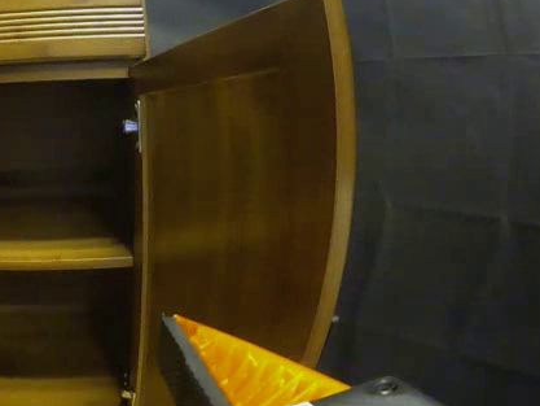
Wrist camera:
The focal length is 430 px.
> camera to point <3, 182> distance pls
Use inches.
Point <3, 182> sits 24.9 inches from the camera.
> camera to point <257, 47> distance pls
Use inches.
Point <257, 47> sits 7.7 inches from the camera.
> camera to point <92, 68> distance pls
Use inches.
Point <92, 68> sits 14.3 inches from the camera.
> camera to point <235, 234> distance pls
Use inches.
Point <235, 234> sits 9.7 inches from the camera.
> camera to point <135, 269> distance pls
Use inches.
Point <135, 269> sits 16.9 inches from the camera.
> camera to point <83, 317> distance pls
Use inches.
Point <83, 317> sits 28.8 inches from the camera.
